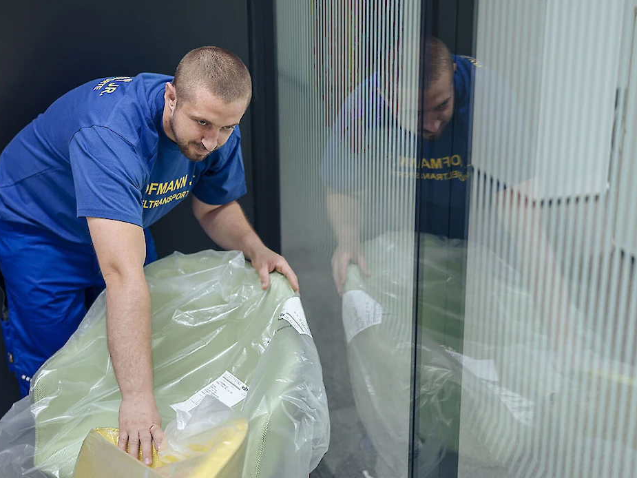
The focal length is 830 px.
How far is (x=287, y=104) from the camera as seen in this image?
2173 millimetres

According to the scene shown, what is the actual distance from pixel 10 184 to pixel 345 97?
0.85m

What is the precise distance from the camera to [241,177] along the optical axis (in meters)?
2.08

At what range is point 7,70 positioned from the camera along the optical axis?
2.20m

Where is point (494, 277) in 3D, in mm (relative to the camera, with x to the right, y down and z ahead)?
(274, 60, 1293)

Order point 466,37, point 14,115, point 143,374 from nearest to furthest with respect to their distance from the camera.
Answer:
point 466,37 < point 143,374 < point 14,115

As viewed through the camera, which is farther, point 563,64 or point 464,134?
point 464,134

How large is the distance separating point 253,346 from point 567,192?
905 millimetres

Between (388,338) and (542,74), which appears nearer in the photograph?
(542,74)

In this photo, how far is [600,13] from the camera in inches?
38.8

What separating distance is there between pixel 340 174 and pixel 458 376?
1.94 ft

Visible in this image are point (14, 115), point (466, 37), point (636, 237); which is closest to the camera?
point (636, 237)

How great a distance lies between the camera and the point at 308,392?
158 centimetres

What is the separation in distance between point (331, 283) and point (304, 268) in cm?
22

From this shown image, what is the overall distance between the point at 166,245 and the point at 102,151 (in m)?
0.81

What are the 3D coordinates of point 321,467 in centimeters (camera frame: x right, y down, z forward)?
(1, 61, 222)

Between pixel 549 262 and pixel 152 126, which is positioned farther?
pixel 152 126

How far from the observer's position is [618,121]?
99 cm

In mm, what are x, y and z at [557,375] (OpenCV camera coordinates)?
(340, 195, 1177)

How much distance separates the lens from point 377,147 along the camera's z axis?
163 cm

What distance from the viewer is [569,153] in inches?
42.6

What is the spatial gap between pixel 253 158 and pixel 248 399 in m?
0.99

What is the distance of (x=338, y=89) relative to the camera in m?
1.80
